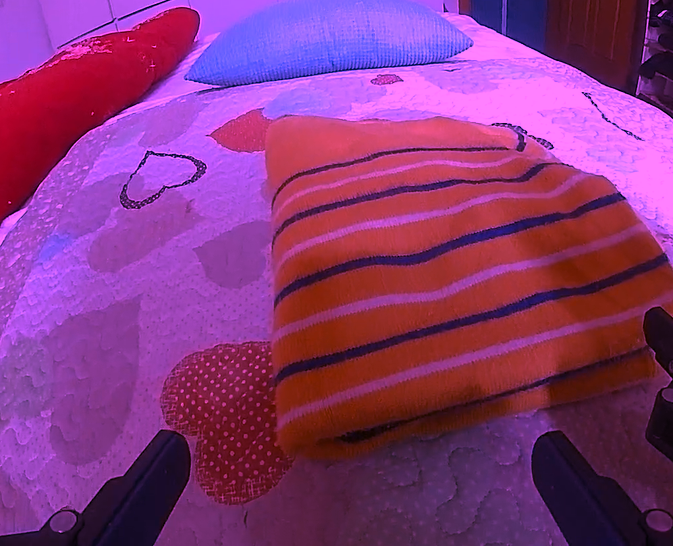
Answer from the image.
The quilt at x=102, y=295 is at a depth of 27.6 cm.
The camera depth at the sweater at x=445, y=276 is 17.2 cm.
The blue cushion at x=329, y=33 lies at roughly 52.4 cm from the camera.
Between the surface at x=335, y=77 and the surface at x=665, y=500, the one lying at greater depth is the surface at x=335, y=77.
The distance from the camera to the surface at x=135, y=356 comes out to 22.8 cm.
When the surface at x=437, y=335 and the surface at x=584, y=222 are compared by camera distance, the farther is the surface at x=584, y=222.
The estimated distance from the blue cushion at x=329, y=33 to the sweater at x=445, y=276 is 50.5 cm.
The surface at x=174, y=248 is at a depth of 30.4 cm.
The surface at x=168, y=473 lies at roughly 8.9 cm from the camera.
